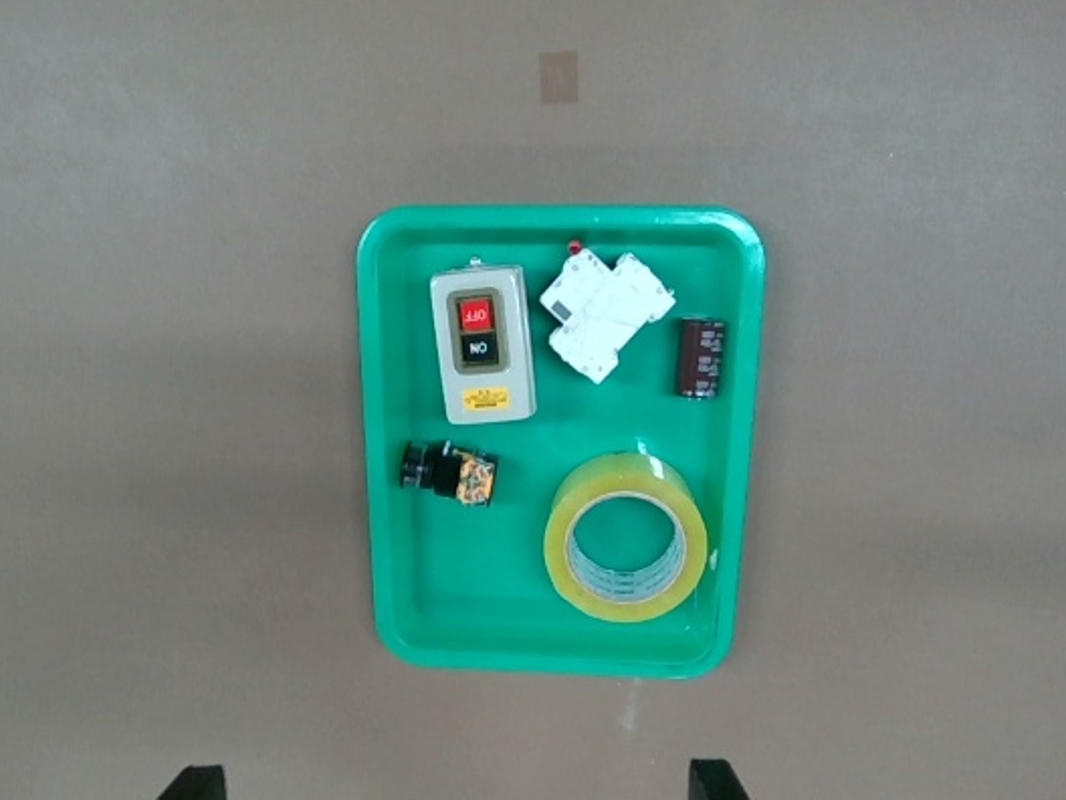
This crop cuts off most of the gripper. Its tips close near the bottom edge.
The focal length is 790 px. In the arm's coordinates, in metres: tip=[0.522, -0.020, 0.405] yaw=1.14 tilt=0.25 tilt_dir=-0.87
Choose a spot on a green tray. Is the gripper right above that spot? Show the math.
Green tray: at (467, 598)
Going straight down, the gripper lands at: (557, 390)
Offset right in the image ≈ -0.069 m
Offset up in the image ≈ -0.163 m
Image right, in the arm's axes = (cos(yaw), sin(yaw)) = (cos(1.14), sin(1.14)) = (0.418, 0.909)
Image up, in the arm's axes = (-sin(yaw), cos(yaw)) = (-0.909, 0.418)
Move = offset right · image right + offset up · image up = -0.069 · (0.418, 0.909) + (-0.163) · (-0.909, 0.418) = (0.119, -0.131) m
New position = tip + move = (0.522, -0.020) + (0.119, -0.131) = (0.641, -0.151) m
Length of the move = √(0.119² + (-0.131)²) = 0.177 m
Lined up (within 0.02 m)? 0.177 ≥ 0.02, so no
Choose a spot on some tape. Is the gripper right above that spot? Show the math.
Tape: at (614, 594)
Going straight down, the gripper lands at: (557, 390)
Offset right in the image ≈ 0.042 m
Offset up in the image ≈ -0.137 m
Image right, in the arm's axes = (cos(yaw), sin(yaw)) = (cos(1.14), sin(1.14)) = (0.418, 0.909)
Image up, in the arm's axes = (-sin(yaw), cos(yaw)) = (-0.909, 0.418)
Move = offset right · image right + offset up · image up = 0.042 · (0.418, 0.909) + (-0.137) · (-0.909, 0.418) = (0.142, -0.019) m
New position = tip + move = (0.522, -0.020) + (0.142, -0.019) = (0.664, -0.039) m
Length of the move = √(0.142² + (-0.019)²) = 0.143 m
Lined up (within 0.02 m)? 0.143 ≥ 0.02, so no
